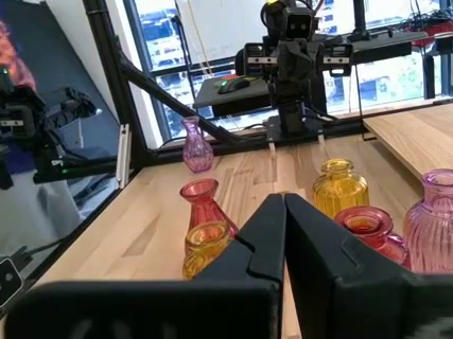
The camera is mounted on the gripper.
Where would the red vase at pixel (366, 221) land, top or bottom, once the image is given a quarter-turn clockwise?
Bottom
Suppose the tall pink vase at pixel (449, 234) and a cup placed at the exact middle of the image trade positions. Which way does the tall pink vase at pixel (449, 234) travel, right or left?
Left
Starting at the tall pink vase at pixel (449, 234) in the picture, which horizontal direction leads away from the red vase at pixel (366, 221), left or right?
Right
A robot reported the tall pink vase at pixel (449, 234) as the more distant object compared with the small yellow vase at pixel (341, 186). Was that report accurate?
No
